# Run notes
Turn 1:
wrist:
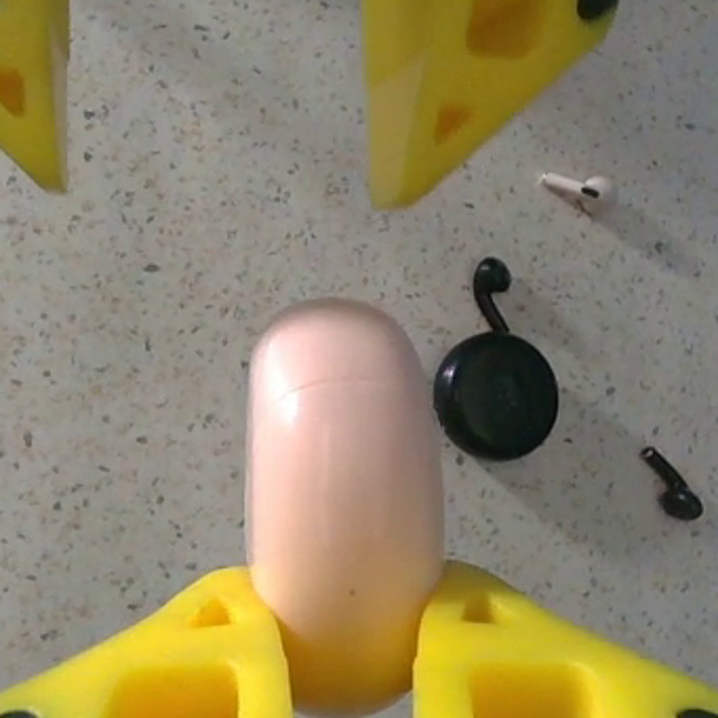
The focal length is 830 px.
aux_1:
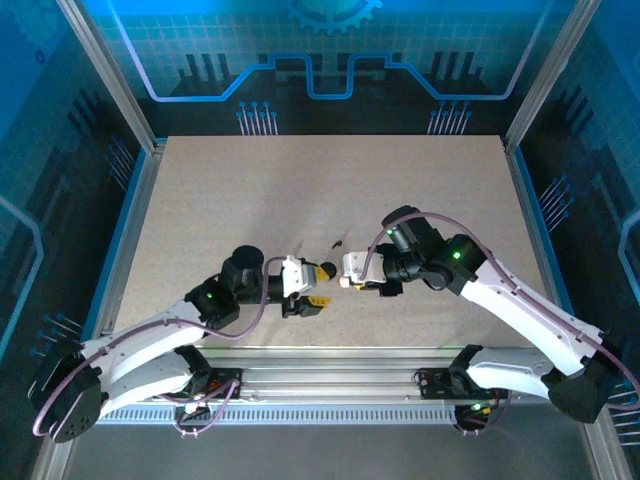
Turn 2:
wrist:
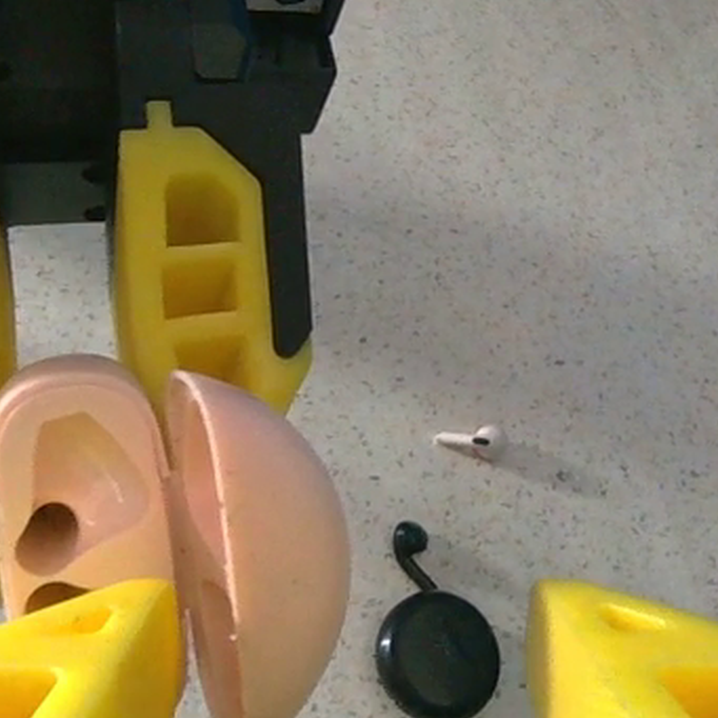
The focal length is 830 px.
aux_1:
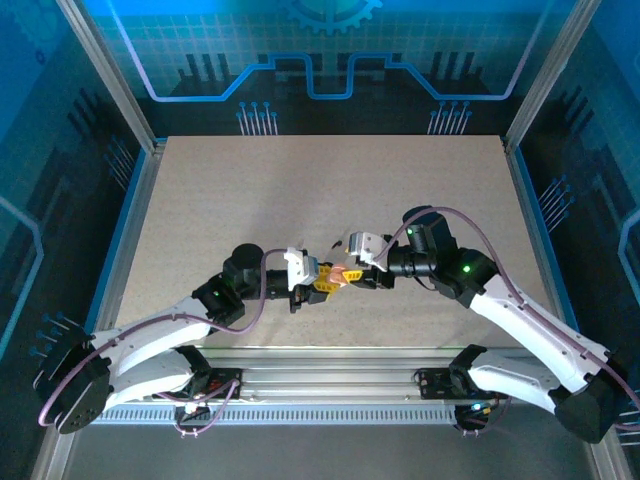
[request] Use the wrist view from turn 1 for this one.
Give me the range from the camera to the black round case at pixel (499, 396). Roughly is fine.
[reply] 12 inches
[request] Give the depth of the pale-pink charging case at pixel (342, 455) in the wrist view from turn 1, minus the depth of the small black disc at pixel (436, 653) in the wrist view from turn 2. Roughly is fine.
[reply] -9 inches
